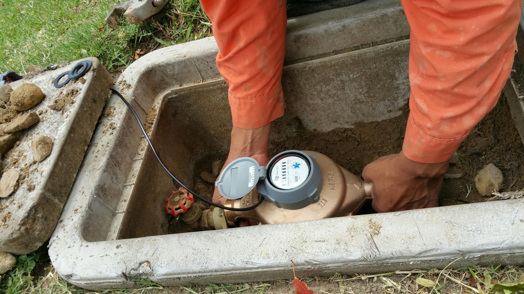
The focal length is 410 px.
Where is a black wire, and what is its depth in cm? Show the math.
Pixel: (168, 170)
Edge pixels: (110, 89), (246, 210)
Size in pixels = √((246 - 110)² + (210 - 89)²) = 182 px
True size ≈ 27.3 cm
Distance = focal length · true size / size in pixels = 410 · 27.3 / 182 = 61.5 cm
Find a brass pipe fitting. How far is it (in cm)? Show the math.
Pixel: (328, 204)
Edge pixels: (225, 217), (370, 184)
Size in pixels = √((370 - 225)² + (217 - 184)²) = 149 px
True size ≈ 20.5 cm
Distance = focal length · true size / size in pixels = 410 · 20.5 / 149 = 56.4 cm
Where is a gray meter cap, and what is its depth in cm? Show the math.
Pixel: (274, 180)
Edge pixels: (218, 179), (320, 180)
Size in pixels = √((320 - 218)² + (180 - 179)²) = 102 px
True size ≈ 13.3 cm
Distance = focal length · true size / size in pixels = 410 · 13.3 / 102 = 53.5 cm
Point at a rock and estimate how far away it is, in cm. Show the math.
Pixel: (26, 96)
Edge pixels: (11, 102), (41, 90)
Size in pixels = √((41 - 11)² + (102 - 90)²) = 32 px
True size ≈ 4.8 cm
Distance = focal length · true size / size in pixels = 410 · 4.8 / 32 = 61.5 cm
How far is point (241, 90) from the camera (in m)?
0.60
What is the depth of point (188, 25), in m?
0.82
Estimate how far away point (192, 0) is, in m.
0.83
